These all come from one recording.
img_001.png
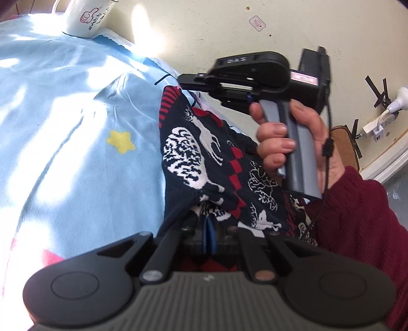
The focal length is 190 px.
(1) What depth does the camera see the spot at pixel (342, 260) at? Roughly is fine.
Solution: 6cm from the camera.
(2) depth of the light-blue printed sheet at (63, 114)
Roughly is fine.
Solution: That's 12cm.
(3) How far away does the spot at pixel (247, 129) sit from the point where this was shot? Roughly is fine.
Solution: About 48cm from the camera.
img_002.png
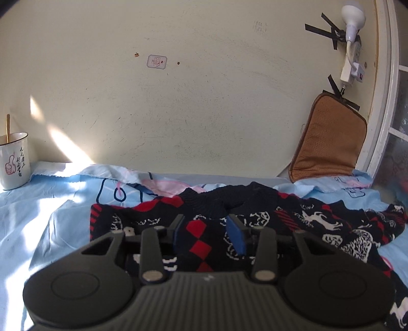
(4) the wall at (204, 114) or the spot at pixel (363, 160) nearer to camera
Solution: The wall at (204, 114) is nearer the lens.
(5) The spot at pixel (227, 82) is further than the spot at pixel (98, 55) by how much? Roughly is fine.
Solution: I'd say 9cm.
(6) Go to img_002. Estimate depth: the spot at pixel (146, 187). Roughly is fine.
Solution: The spot at pixel (146, 187) sits about 27cm away.
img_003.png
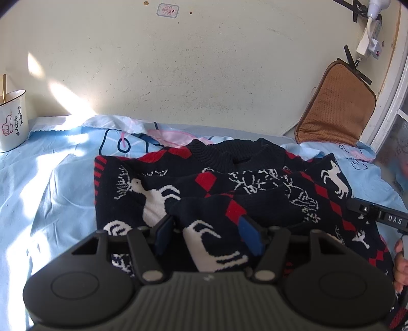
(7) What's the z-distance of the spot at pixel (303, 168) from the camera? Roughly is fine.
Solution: About 28cm.
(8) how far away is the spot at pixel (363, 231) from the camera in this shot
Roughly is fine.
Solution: Depth: 20cm.
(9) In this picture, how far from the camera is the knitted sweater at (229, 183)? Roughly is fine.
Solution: That's 21cm.
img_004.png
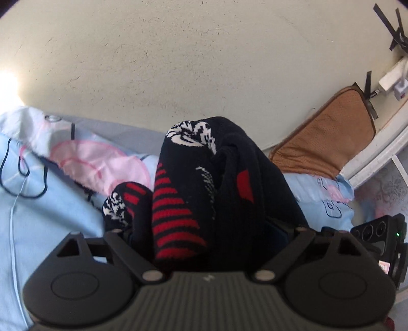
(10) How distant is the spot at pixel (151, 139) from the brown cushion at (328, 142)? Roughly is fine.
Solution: Looks like 37cm.
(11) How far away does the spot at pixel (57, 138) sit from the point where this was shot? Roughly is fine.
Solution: I'd estimate 15cm.
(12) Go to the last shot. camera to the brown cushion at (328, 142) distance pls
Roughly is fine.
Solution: The brown cushion at (328, 142) sits about 36cm away.
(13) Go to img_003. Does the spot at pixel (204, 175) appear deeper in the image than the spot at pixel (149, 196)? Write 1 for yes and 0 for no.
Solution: 1
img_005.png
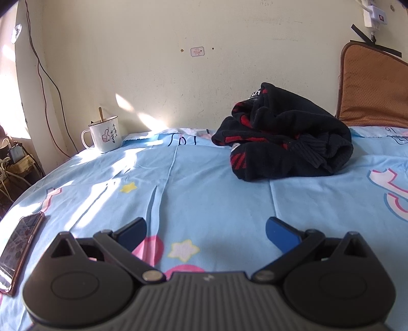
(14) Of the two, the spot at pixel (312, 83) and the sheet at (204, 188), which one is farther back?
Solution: It's the spot at pixel (312, 83).
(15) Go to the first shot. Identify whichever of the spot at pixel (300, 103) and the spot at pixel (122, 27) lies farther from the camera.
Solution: The spot at pixel (122, 27), it's more distant.
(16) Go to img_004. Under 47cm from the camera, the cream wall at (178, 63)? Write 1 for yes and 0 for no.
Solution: 1
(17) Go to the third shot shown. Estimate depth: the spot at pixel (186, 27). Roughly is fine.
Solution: I'd estimate 24cm.
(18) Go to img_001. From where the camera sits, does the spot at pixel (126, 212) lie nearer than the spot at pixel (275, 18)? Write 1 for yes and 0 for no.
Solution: 1
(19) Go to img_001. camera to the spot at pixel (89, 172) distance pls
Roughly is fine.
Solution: Roughly 12cm.
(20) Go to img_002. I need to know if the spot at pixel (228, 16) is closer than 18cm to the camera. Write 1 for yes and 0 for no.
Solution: 0
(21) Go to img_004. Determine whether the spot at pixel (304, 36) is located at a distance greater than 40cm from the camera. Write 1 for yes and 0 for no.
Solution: 0
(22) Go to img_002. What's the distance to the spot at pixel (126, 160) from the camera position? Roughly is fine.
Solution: It's about 35cm away.
